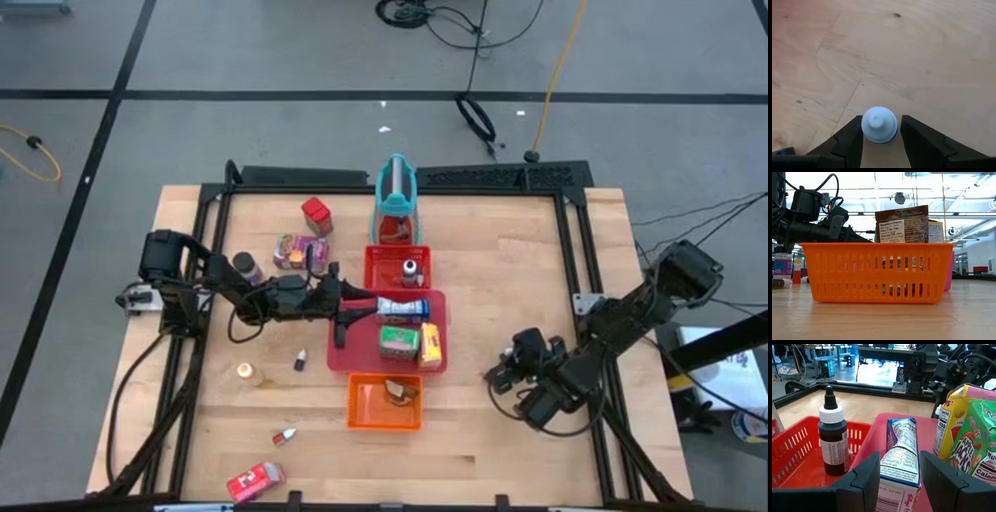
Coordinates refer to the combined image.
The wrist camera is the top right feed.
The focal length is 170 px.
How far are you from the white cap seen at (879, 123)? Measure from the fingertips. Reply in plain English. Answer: The white cap seen at (879, 123) lies roughly 17 mm from the fingertips.
